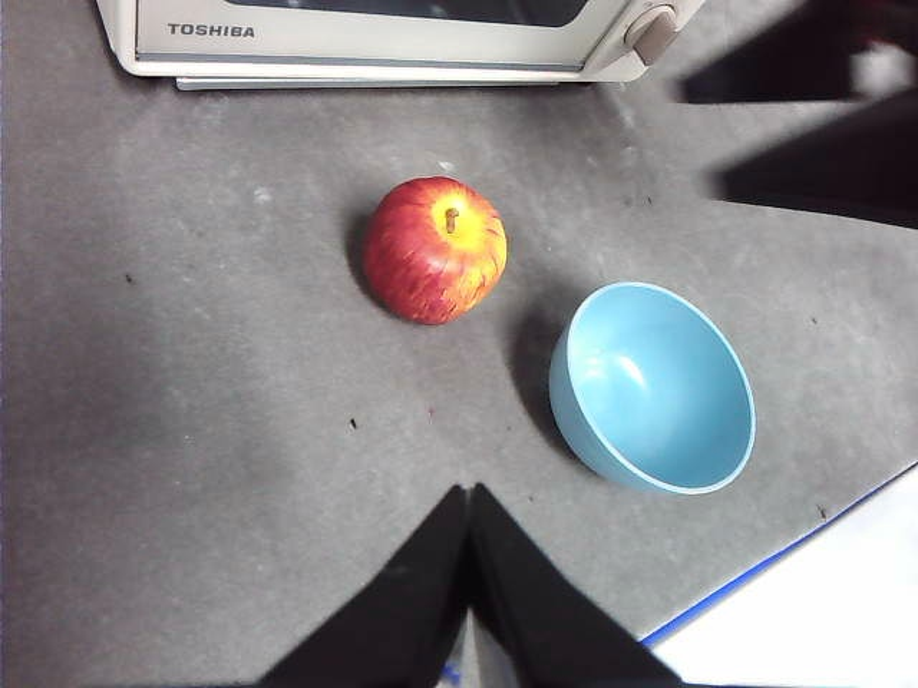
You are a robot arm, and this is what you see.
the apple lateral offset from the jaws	Left: 0.02 m.
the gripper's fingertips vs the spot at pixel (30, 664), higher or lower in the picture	Higher.
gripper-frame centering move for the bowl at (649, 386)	Right: 0.11 m, down: 0.10 m.
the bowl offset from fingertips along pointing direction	0.27 m.
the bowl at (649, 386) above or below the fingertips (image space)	Above.
